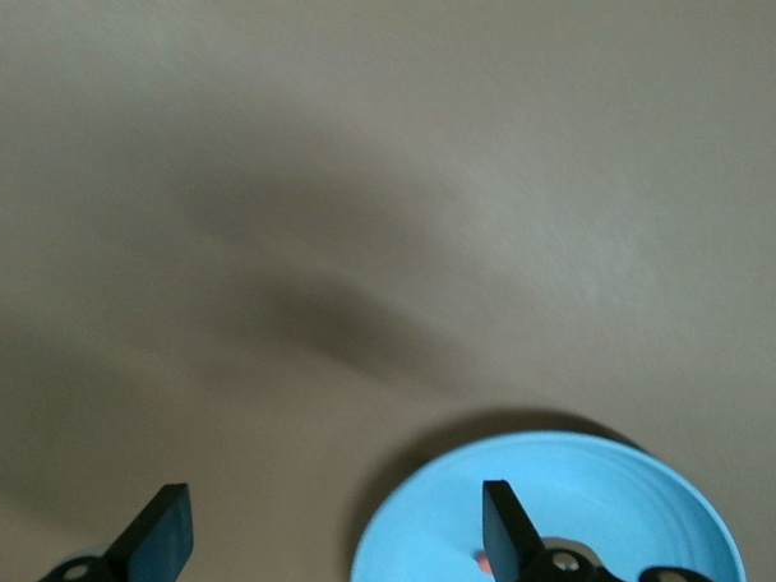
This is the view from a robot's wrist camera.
Q1. How big is the gap between the gripper tips and the blue plate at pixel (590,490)? In cm, please. Digits only.
A1. 16.0

